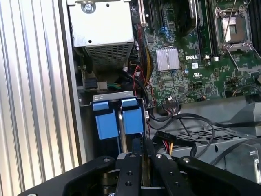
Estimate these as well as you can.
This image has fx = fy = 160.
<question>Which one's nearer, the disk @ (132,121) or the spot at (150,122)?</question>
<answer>the disk @ (132,121)</answer>
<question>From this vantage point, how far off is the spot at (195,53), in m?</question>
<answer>0.333 metres</answer>
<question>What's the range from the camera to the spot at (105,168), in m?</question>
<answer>0.100 metres</answer>
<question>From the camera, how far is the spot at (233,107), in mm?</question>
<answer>356 millimetres</answer>
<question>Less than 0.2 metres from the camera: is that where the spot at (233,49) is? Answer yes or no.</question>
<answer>no</answer>
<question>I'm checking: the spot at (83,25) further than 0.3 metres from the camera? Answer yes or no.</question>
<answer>no</answer>
